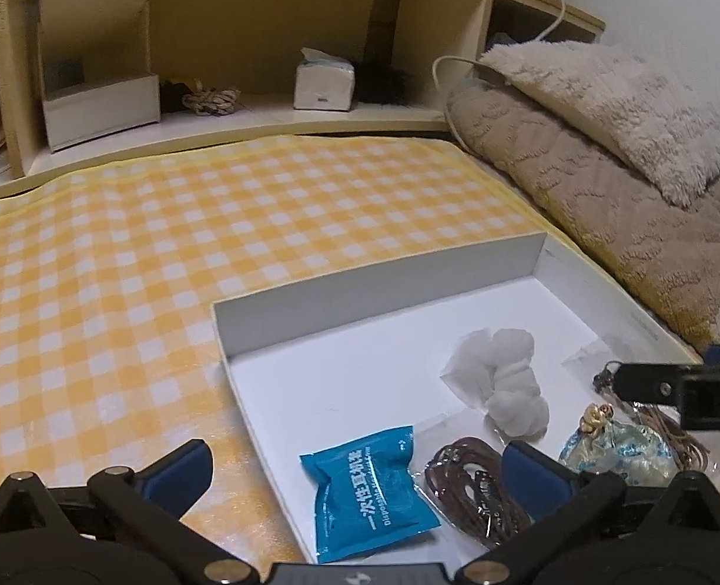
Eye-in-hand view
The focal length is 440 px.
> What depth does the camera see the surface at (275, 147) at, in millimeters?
It's about 551 millimeters away.
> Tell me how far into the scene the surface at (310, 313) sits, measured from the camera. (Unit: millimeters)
Somewhere near 305 millimeters.
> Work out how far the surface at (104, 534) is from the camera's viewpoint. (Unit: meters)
I'd estimate 0.08 meters.
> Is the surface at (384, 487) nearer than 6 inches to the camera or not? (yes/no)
No.
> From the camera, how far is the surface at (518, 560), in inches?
Looks like 2 inches.
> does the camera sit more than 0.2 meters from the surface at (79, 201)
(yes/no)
Yes.
